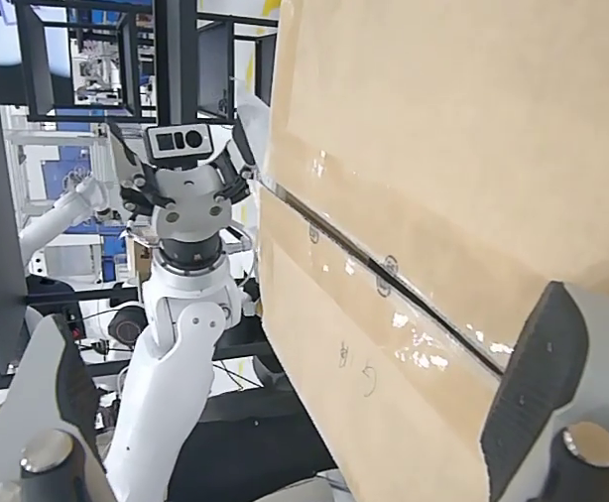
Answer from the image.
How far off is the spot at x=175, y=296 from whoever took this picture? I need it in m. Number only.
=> 0.487
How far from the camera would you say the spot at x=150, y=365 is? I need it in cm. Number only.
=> 52.3
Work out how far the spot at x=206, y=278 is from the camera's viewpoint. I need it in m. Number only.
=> 0.482
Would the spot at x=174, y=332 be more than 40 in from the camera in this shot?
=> no
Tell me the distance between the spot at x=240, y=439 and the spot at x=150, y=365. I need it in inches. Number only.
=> 16.1
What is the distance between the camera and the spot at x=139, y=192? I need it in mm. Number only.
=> 407
